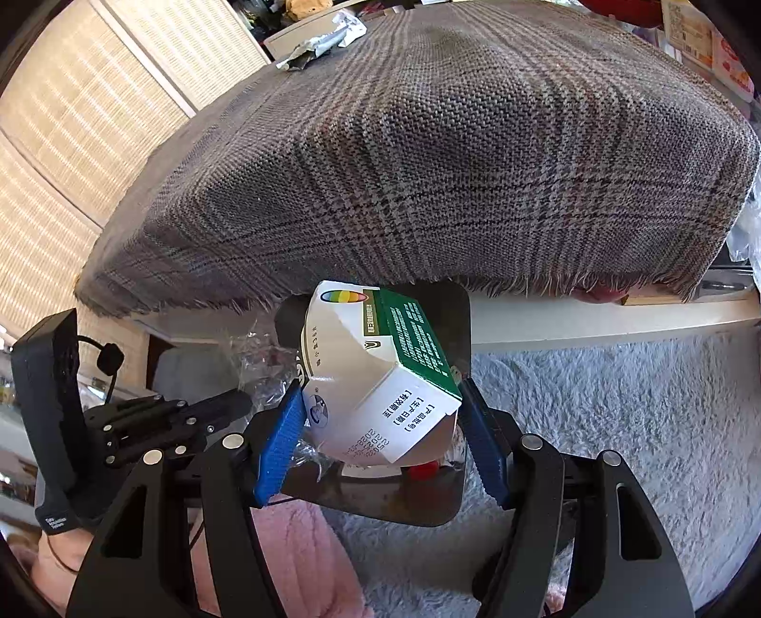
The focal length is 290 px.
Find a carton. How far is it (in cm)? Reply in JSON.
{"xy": [381, 395], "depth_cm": 9.3}
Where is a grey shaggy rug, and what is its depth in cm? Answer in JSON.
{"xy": [588, 412], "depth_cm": 32.6}
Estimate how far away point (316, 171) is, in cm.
13.4
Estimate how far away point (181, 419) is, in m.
0.148
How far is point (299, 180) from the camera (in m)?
0.139
